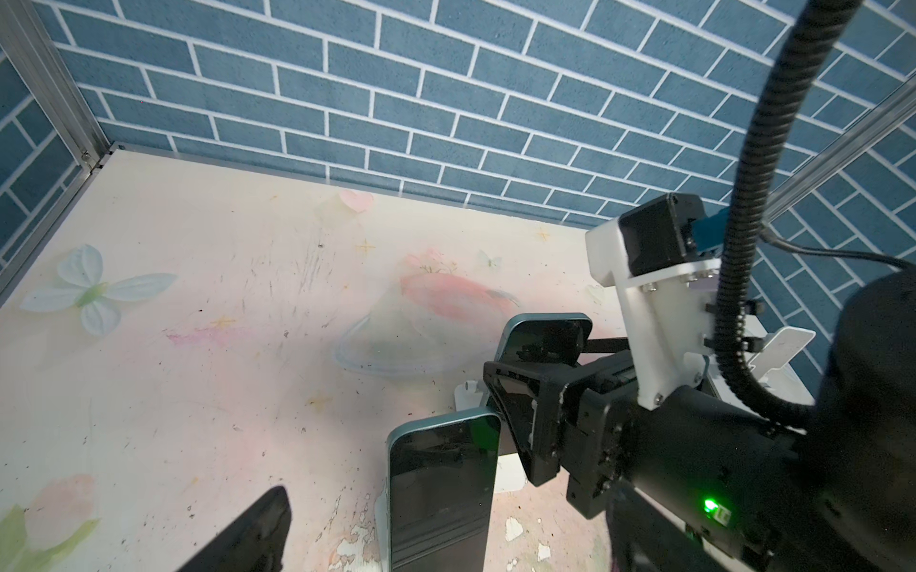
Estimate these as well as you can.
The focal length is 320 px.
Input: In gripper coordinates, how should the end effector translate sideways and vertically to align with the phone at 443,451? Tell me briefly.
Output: You'd move 0.1 in to the left and 2.5 in down.
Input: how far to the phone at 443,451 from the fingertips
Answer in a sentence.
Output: The Euclidean distance from the gripper fingertips to the phone at 443,451 is 3.6 in.
